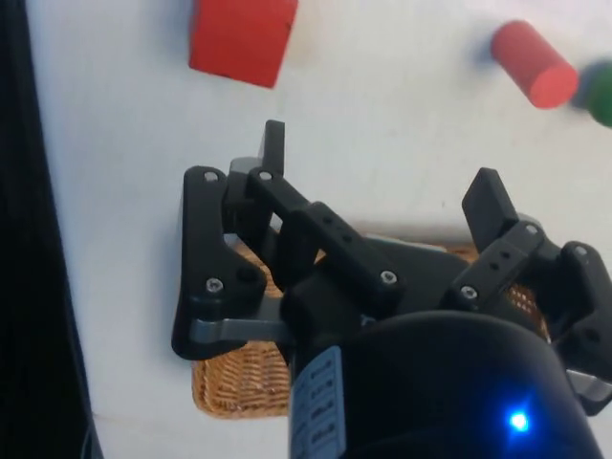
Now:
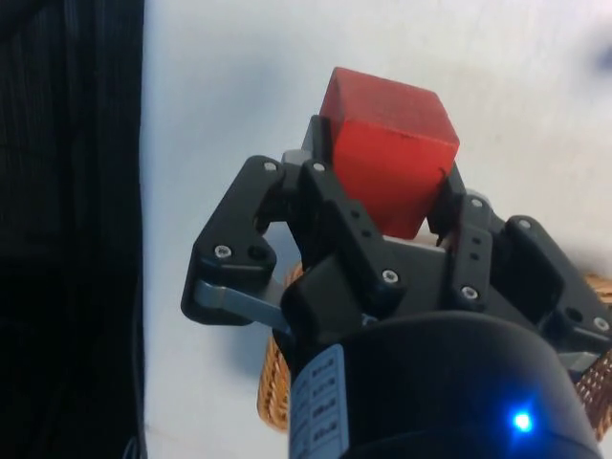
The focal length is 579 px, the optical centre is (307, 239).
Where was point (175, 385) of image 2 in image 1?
[117, 378]
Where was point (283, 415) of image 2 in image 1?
[219, 403]
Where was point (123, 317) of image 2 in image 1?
hidden
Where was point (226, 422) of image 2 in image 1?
[171, 405]
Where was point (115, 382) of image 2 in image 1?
[74, 356]
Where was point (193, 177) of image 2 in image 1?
[107, 190]
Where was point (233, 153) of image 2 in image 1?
[144, 165]
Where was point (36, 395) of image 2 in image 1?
out of view
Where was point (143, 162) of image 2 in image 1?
[55, 178]
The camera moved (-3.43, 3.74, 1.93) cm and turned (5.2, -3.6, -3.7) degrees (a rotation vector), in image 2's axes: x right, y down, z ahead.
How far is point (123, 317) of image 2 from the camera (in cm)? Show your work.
Match in image 1: hidden, so can't triangulate
Depth by eye ≈ 146.6 cm
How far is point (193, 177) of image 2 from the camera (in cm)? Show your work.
Match in image 1: (107, 190)
Lens distortion: small
Without the rotation = (107, 190) rotated by (-5.2, 3.6, 3.7) degrees = (149, 232)
Parallax in y = 232 - 177 = 55 px
Pixels from centre = 232 - 239 = -7 px
Depth = (focal length × move down - pixels from centre × move ahead) / parallax = (579 × 3.74 - (-7) × 1.93) / 55 = (2165.46 - (-13.51)) / 55 = 2178.97 / 55 = 39.6 cm
